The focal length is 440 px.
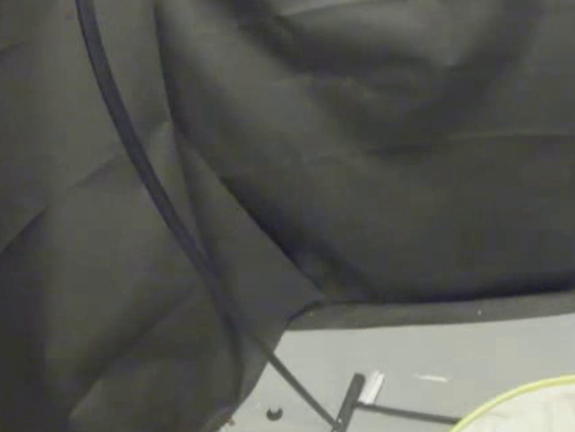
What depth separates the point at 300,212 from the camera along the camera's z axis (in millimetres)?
822

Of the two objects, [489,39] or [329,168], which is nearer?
[489,39]

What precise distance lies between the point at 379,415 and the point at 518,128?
2.239 feet

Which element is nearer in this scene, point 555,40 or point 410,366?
point 555,40

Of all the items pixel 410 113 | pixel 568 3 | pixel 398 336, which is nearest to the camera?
pixel 568 3

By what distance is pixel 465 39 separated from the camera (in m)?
0.566

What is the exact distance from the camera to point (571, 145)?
558 mm

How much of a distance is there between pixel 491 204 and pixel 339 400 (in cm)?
55.6

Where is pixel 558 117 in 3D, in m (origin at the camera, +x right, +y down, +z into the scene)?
(0.400, -0.185, 0.549)

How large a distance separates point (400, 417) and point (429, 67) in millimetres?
746

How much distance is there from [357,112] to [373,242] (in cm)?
29.6

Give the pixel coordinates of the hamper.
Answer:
(555, 415)

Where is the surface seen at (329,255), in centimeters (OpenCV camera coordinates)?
(8.5, 9.2, 88.1)

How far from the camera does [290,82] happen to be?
678 mm

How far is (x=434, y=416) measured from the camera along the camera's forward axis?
722 mm

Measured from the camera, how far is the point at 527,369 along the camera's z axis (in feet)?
2.486

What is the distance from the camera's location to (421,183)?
72.1 centimetres

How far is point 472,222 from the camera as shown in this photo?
716mm
